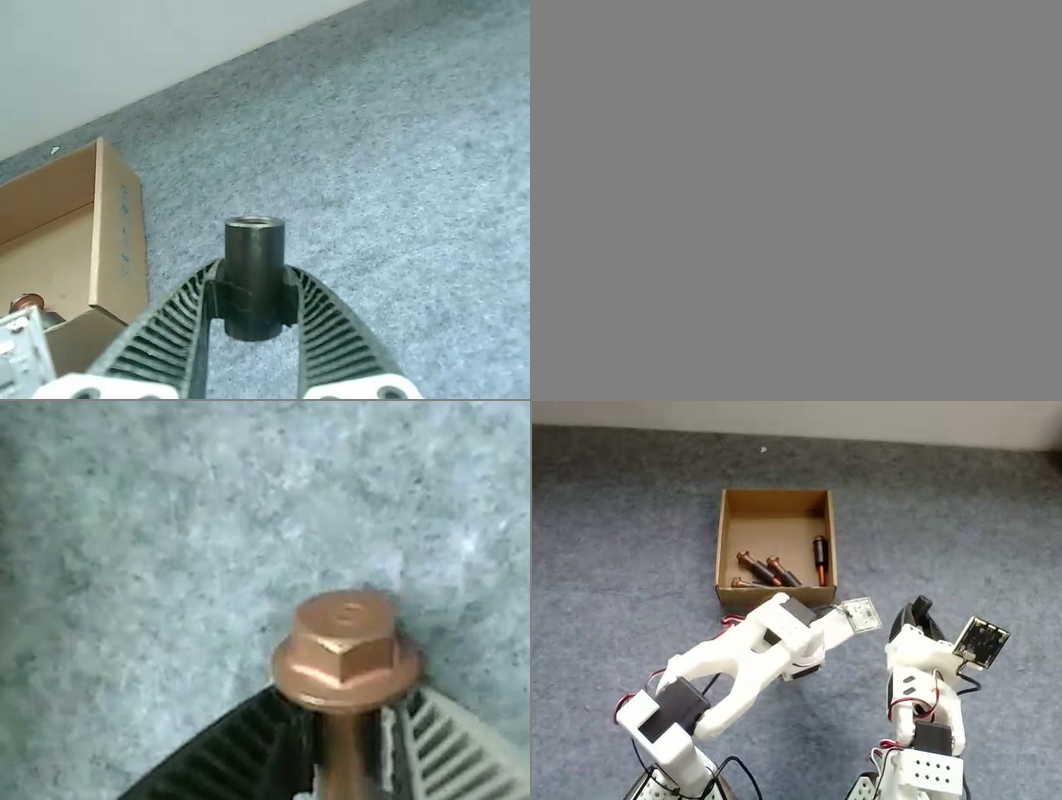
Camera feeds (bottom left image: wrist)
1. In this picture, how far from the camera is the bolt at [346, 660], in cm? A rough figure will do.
about 10 cm
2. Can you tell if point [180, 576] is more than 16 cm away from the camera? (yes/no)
no
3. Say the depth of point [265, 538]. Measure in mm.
about 115 mm
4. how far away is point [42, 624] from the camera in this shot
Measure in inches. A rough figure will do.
about 5 in
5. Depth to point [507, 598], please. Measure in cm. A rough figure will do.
about 11 cm
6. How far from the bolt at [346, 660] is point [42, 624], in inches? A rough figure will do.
about 2 in
